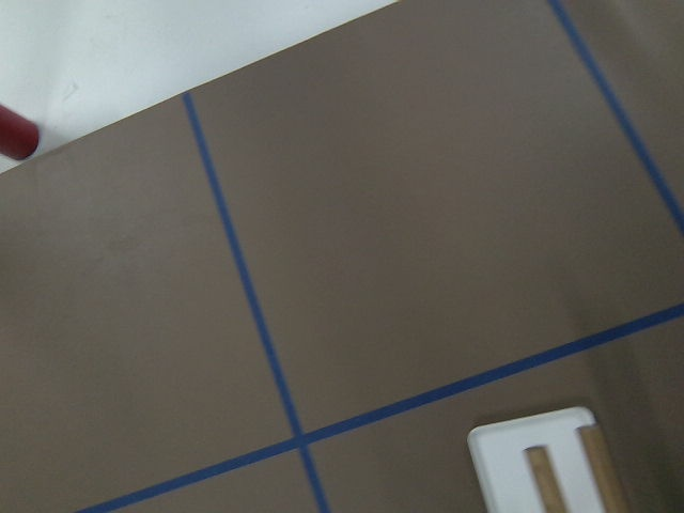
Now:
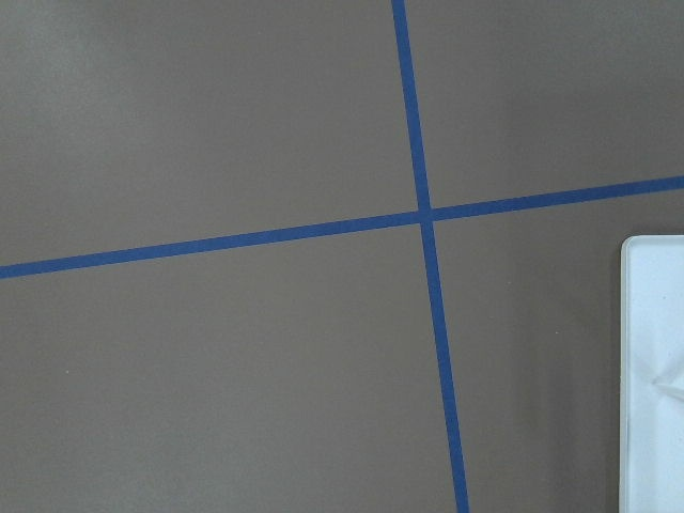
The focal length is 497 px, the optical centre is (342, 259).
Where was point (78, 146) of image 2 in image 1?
[36, 432]
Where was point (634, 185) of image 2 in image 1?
[466, 381]
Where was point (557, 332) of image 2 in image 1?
out of view
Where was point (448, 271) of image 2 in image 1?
[327, 487]
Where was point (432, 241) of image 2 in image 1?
[309, 462]
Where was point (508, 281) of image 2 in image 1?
[379, 487]
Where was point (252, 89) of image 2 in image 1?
[153, 362]
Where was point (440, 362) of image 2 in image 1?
out of view
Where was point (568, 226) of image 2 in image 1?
[418, 428]
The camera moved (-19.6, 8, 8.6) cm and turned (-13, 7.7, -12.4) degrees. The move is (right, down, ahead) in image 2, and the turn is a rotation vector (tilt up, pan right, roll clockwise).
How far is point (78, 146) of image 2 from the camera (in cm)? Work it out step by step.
In image 1: (36, 432)
Lens distortion: small
Corrected for the turn = (36, 432) rotated by (13, -7.7, 12.4) degrees = (-71, 245)
Disparity in x = -71 - 78 = -149 px
Pixels from centre = -71 - 342 = -413 px
Depth = (focal length * move right - pixels from centre * move ahead) / disparity = (497 * (-19.6) - (-413) * 8.6) / (-149) = (-9741.2 - (-3551.8)) / (-149) = -6189.4 / (-149) = 41.5 cm
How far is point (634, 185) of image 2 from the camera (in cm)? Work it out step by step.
In image 1: (466, 381)
Lens distortion: small
Corrected for the turn = (466, 381) rotated by (13, -7.7, 12.4) degrees = (379, 281)
Disparity in x = 379 - 634 = -255 px
Pixels from centre = 379 - 342 = 37 px
Depth = (focal length * move right - pixels from centre * move ahead) / disparity = (497 * (-19.6) - 37 * 8.6) / (-255) = (-9741.2 - 318.2) / (-255) = -10059.4 / (-255) = 39.4 cm
